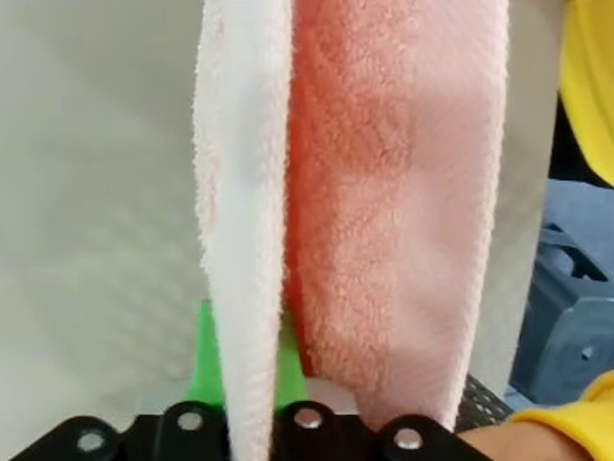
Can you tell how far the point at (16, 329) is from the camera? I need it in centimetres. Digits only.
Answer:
47.5
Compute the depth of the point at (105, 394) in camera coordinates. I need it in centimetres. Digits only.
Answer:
51.3
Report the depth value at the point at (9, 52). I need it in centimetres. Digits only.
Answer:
40.1
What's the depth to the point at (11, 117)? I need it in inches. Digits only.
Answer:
16.4
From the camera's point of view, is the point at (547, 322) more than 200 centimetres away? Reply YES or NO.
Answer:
NO
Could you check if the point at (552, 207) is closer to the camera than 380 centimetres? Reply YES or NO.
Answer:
YES
